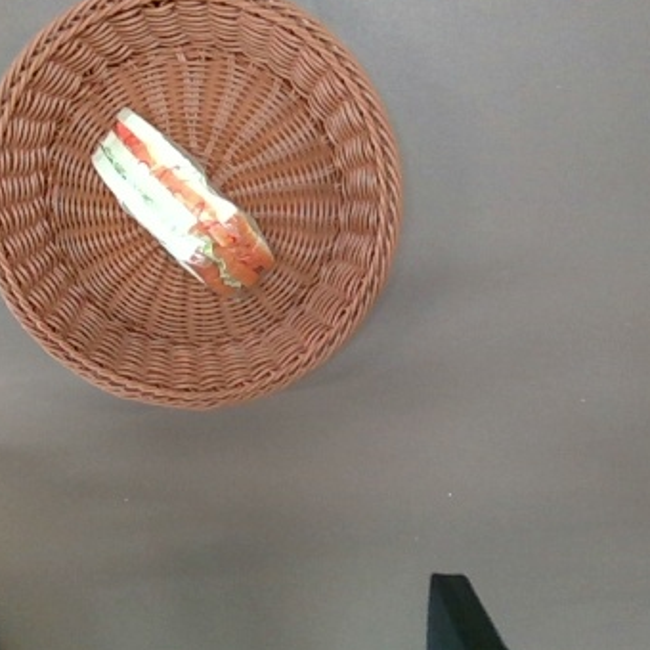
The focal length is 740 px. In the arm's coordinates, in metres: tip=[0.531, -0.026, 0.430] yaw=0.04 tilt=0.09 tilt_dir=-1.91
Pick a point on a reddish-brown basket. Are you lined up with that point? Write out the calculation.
Reddish-brown basket: at (220, 62)
Spot straight below the gripper: (269, 281)
Gap right in the picture ~ -0.033 m
Gap up in the picture ~ 0.158 m
Picture right, in the arm's axes = (cos(yaw), sin(yaw)) = (cos(0.04), sin(0.04)) = (0.999, 0.040)
Picture up, in the arm's axes = (-sin(yaw), cos(yaw)) = (-0.040, 0.999)
Move = gap right * picture right + gap up * picture up = -0.033 * (0.999, 0.040) + 0.158 * (-0.040, 0.999) = (-0.039, 0.157) m
Target = tip + move = (0.531, -0.026) + (-0.039, 0.157) = (0.492, 0.131) m
Length of the move = sqrt((-0.039)**2 + 0.157**2) = 0.162 m
Lined up (within 0.02 m)? 0.162 >= 0.02, so no
